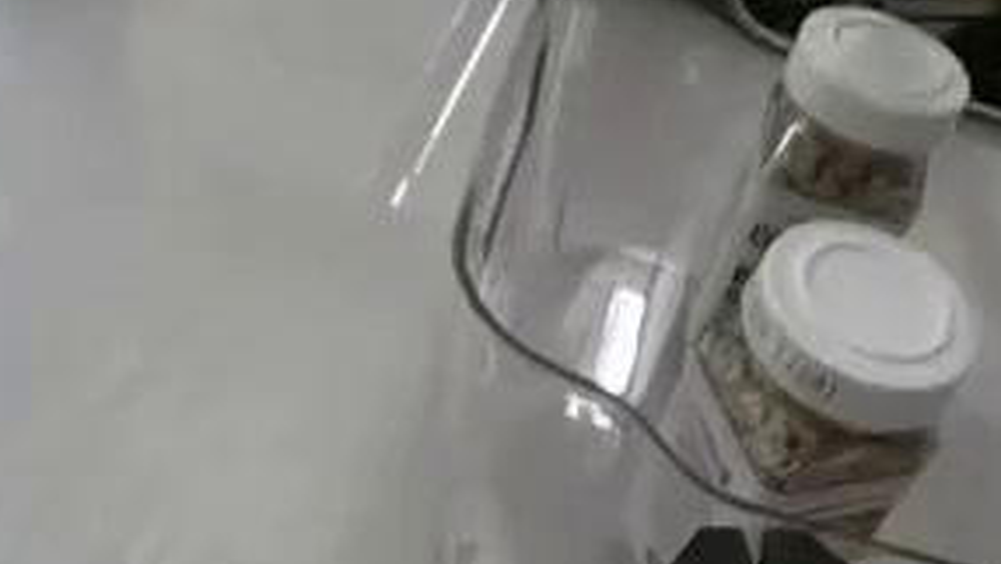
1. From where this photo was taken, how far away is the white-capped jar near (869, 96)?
It's about 26.5 cm away.
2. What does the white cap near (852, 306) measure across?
Somewhere near 4.2 cm.
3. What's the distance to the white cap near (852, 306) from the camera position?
The camera is 21.3 cm from the white cap near (852, 306).
